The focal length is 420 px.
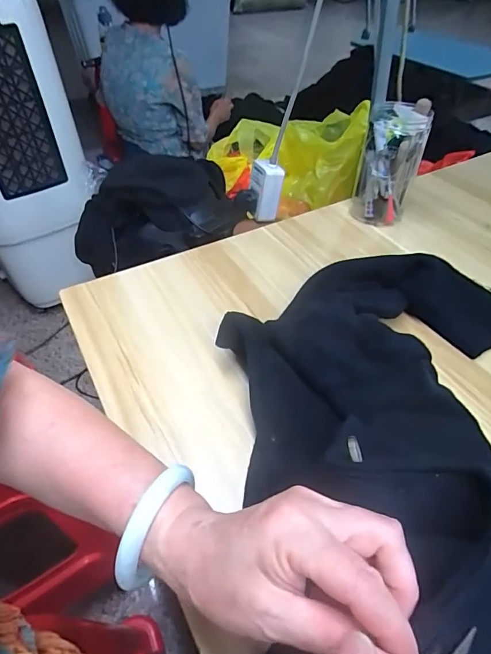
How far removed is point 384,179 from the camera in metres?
0.587

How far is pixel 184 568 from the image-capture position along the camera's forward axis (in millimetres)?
201

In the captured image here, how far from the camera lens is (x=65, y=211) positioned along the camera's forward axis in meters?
1.212

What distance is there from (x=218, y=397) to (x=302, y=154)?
24.23 inches

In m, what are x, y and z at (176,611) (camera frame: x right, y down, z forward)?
(-0.147, 0.602, 0.892)

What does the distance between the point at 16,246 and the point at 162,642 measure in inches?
42.85

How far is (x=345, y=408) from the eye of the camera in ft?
1.145

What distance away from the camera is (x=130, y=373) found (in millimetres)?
448

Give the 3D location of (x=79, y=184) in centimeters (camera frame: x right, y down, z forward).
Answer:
(-47.5, -40.6, 120.2)

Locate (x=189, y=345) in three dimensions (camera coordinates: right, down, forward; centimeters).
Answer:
(-6.4, 2.1, 48.1)

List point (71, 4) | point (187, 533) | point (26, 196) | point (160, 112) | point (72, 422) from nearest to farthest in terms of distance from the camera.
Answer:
point (187, 533)
point (72, 422)
point (26, 196)
point (160, 112)
point (71, 4)

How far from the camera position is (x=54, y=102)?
1.100 meters

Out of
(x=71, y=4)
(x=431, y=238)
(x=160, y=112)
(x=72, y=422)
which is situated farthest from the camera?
(x=71, y=4)

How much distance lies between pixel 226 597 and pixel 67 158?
1253mm

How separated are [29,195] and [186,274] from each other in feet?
2.753

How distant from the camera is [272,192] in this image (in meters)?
0.688

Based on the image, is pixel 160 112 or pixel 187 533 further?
pixel 160 112

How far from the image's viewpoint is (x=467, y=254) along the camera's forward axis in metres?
0.596

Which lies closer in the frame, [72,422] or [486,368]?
[72,422]

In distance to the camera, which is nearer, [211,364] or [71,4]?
[211,364]

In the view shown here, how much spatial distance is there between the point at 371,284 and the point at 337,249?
0.121 metres

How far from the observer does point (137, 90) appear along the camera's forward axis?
4.428 ft

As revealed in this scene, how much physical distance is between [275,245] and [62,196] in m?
0.851
